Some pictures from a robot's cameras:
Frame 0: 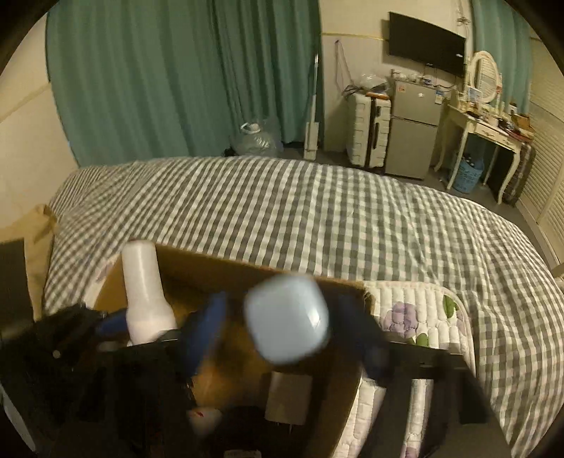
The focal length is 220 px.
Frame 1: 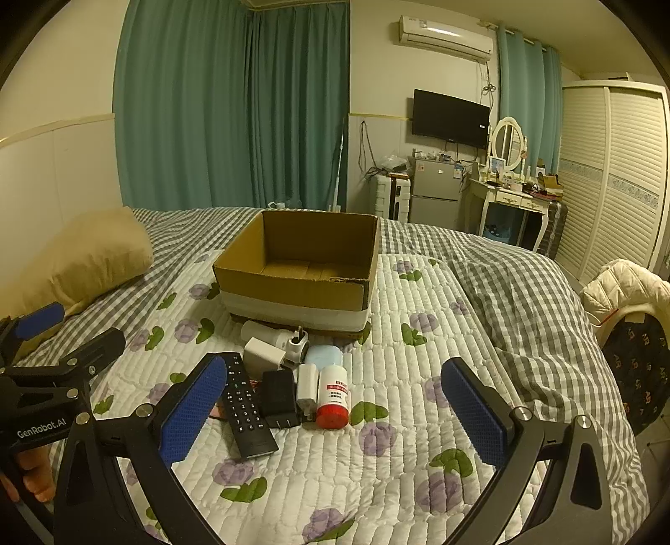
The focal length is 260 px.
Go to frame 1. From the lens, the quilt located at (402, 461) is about 0.7 ft away.
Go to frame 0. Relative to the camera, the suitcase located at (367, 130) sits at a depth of 4.4 ft.
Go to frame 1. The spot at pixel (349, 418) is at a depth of 0.8 ft.
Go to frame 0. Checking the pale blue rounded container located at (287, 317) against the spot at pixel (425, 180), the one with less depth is the pale blue rounded container located at (287, 317).
